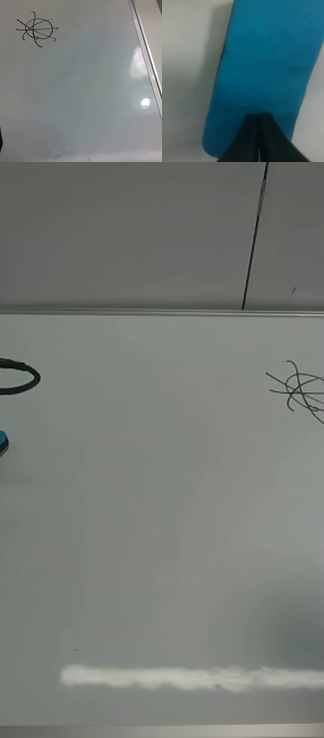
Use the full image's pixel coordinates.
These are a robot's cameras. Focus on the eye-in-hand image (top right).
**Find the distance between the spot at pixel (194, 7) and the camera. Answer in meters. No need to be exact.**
Approximately 0.13 meters.

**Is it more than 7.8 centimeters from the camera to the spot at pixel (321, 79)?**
yes

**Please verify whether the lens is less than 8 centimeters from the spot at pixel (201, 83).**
no

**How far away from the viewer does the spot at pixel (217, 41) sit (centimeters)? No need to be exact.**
Close to 14 centimeters.

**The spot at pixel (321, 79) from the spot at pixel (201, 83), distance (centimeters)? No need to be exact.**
Close to 10 centimeters.

